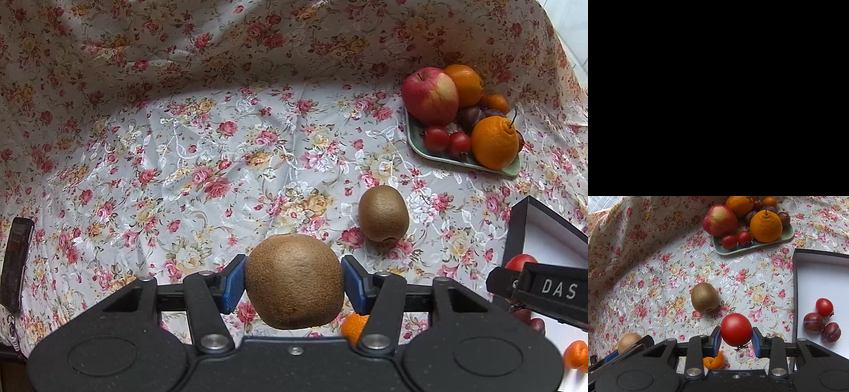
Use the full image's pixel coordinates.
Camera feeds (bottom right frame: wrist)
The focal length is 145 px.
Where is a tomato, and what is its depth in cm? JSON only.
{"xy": [736, 329], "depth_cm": 11.9}
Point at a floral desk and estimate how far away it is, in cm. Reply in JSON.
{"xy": [656, 276], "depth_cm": 33.1}
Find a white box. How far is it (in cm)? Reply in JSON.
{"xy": [830, 276], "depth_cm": 24.9}
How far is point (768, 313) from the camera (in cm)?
25.7
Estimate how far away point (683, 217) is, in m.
0.32
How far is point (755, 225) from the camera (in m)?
0.26
